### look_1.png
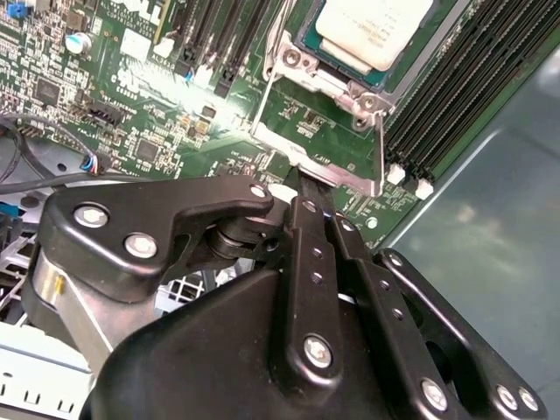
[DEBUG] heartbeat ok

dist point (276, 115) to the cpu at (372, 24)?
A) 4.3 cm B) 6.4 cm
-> B
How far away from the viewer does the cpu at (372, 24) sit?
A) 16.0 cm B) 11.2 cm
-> A
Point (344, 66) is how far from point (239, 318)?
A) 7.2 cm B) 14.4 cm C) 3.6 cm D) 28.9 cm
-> B
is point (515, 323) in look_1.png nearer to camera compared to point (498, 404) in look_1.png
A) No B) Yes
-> A
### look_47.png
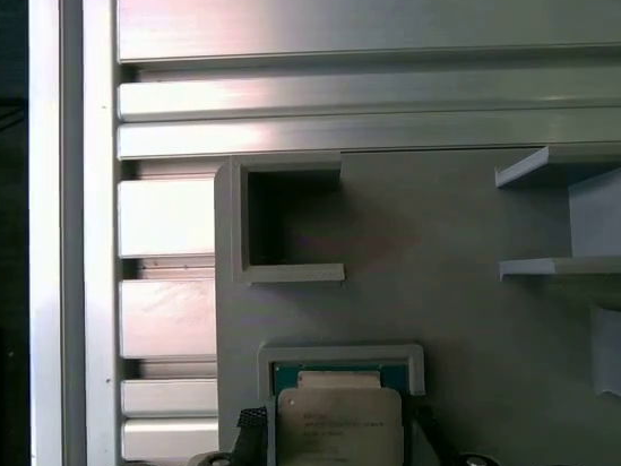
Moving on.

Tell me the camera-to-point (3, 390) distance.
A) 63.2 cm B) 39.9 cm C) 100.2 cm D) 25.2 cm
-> C
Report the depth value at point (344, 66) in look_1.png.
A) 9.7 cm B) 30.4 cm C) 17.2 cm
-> C
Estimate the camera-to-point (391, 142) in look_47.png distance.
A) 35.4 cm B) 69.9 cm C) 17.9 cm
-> C
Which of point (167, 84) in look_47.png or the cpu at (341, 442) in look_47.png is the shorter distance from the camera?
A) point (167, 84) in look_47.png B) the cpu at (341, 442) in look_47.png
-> B
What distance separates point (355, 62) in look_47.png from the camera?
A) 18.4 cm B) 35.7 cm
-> A
